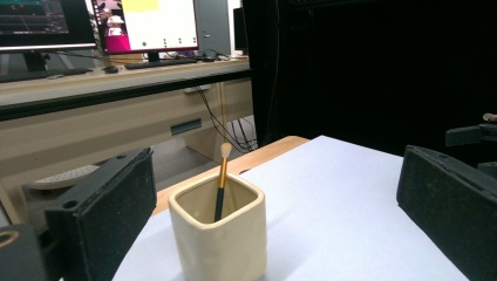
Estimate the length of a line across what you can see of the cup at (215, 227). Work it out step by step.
Physical span ≈ 9.2 cm
Edge pixels: (174, 230), (265, 225)
Span in pixels = sqrt((265 - 174)^2 + (230 - 225)^2) = 91 px
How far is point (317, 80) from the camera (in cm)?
143.9
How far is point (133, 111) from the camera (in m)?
1.340
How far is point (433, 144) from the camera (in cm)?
109.1
